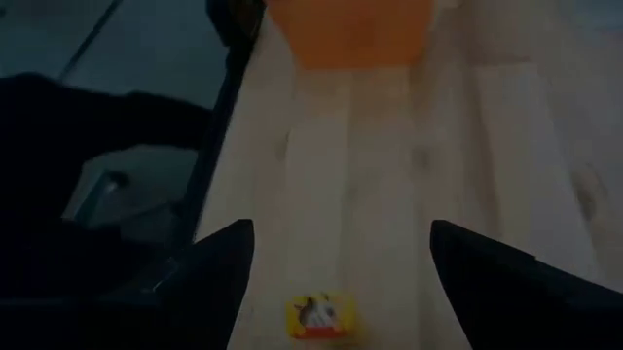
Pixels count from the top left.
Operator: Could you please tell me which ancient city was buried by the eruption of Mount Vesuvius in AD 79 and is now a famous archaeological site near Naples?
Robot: The city was Pompeii.
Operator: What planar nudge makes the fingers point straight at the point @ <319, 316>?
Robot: Left 0.8 centimetres / down 3.1 centimetres
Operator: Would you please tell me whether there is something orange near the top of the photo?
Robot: Yes, there is.
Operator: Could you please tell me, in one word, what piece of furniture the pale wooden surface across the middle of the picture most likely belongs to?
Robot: Table
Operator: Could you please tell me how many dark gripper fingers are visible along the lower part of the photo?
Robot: There are two dark gripper fingers visible.
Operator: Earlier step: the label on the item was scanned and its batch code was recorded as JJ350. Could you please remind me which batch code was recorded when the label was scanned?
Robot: The recorded batch code was JJ350.
